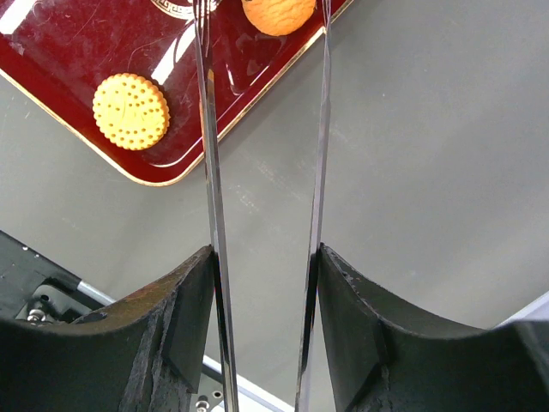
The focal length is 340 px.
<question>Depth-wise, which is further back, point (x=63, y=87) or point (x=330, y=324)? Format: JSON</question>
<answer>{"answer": "point (x=63, y=87)"}</answer>
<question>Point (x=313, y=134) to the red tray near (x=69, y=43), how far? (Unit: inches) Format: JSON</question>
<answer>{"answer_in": 6.6}</answer>
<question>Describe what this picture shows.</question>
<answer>A gripper with two long metal prongs reaches over a grey surface toward a dark red tray holding round, biscuit-like items.</answer>
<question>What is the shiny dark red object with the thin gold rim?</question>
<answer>A tray</answer>
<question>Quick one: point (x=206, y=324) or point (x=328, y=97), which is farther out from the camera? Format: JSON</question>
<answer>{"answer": "point (x=328, y=97)"}</answer>
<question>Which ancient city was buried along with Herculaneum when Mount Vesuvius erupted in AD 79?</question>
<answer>Pompeii was buried along with Herculaneum in that eruption.</answer>
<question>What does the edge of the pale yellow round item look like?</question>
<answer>Its edge is scalloped, with small bumps all the way around.</answer>
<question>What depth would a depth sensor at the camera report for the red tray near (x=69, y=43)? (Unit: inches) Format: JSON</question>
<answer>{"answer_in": 8.2}</answer>
